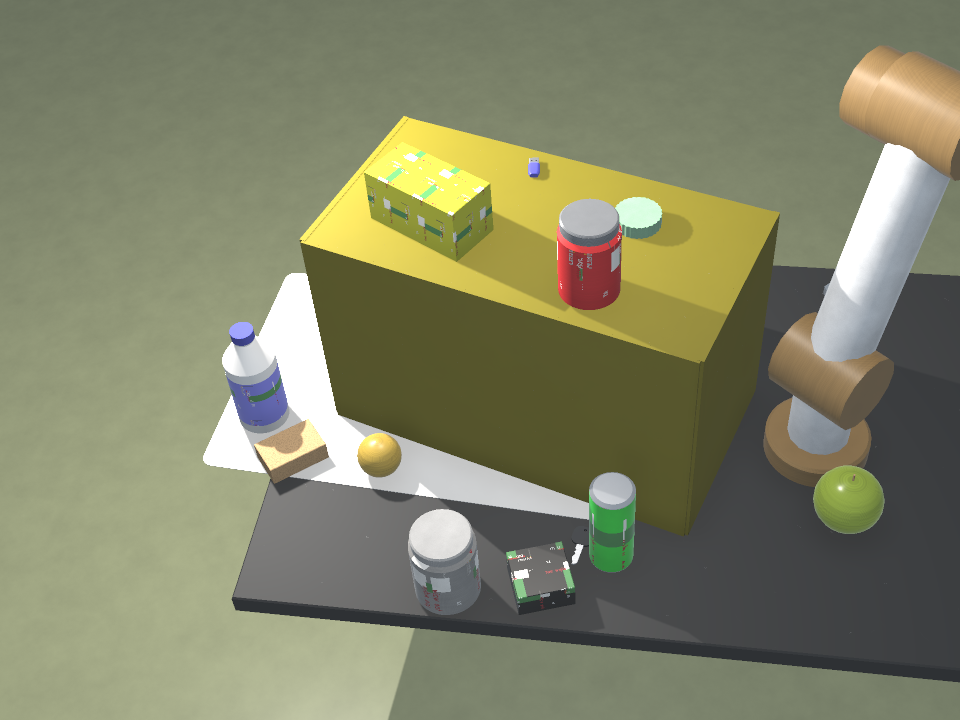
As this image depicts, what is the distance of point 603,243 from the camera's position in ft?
4.478

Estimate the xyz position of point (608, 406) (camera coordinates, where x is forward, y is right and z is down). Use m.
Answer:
(1.492, 0.146, 0.053)

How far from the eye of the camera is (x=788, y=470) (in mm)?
1636

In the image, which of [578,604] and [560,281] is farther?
[578,604]

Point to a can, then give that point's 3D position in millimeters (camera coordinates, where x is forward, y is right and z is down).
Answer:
[611,521], at (1493, 149, 183)

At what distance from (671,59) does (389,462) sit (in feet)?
6.910

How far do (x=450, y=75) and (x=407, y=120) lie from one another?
182.4 centimetres

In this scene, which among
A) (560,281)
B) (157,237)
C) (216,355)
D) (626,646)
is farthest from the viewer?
(157,237)

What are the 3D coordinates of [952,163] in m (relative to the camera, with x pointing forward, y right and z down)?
(1.346, 0.484, -0.201)

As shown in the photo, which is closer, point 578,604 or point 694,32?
point 578,604

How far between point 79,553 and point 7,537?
0.509 ft

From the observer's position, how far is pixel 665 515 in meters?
1.588

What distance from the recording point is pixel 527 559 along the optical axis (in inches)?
61.03

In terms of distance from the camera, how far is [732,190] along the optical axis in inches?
121.15

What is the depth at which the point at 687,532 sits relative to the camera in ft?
5.240

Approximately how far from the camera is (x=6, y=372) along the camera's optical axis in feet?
9.240

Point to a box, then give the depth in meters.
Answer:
[429, 201], 1.468 meters

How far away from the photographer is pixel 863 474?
155.8cm

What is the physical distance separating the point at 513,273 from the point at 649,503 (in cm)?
33.4
